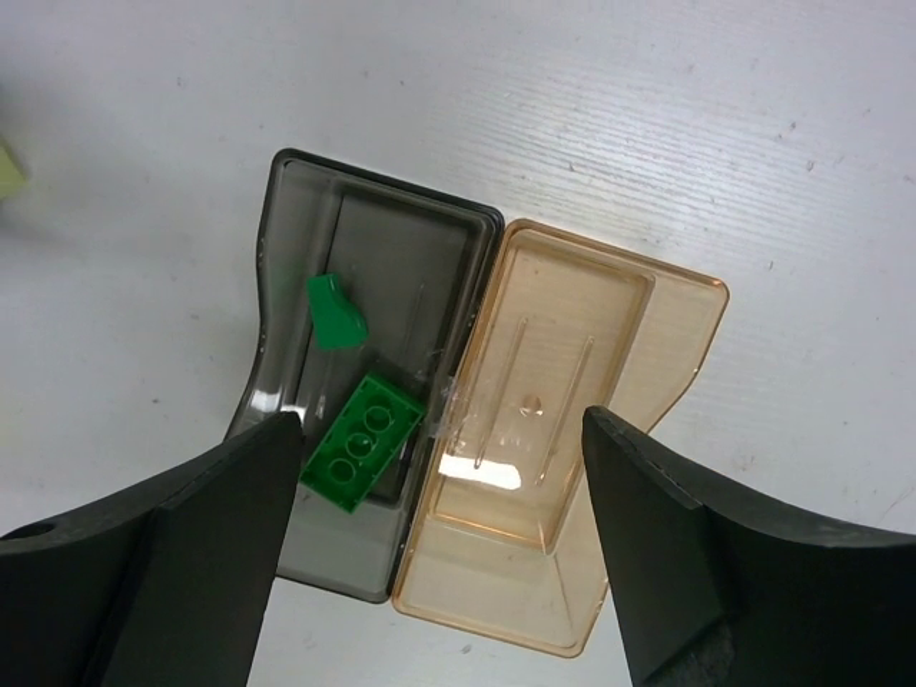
Test item: indicate whether the grey container at column 408, row 249 is located left or right of the gripper.
=> Left
how much to nudge the hand left or right for the pale yellow-green square brick at column 10, row 178
=> Left: 19.0 centimeters
Report the distance the grey container at column 408, row 249 lies ahead of the fingertips along the gripper's heading.
=> 11.6 centimeters
What is the depth gap between the gripper fingertips and the pale yellow-green square brick at column 10, row 178, along the approach direction only?
=> 13.3 centimeters
